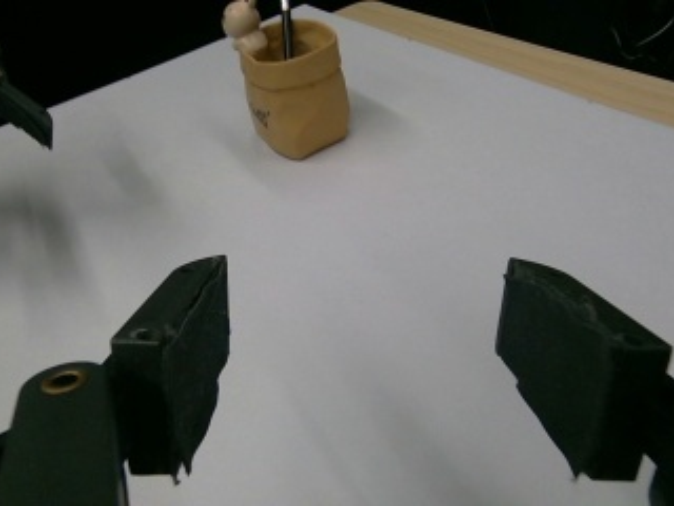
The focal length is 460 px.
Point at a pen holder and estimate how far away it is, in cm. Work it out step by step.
Position in the image: (295, 93)
Endpoints: (247, 98), (344, 80)
Apparent size = √((344 - 247)² + (98 - 80)²) = 99 px
Real size ≈ 7.2 cm
Distance from the camera = focal length × real size / apparent size = 460 × 7.2 / 99 = 33.5 cm
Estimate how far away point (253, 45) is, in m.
0.322
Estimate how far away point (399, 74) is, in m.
0.424
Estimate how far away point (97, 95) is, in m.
0.508
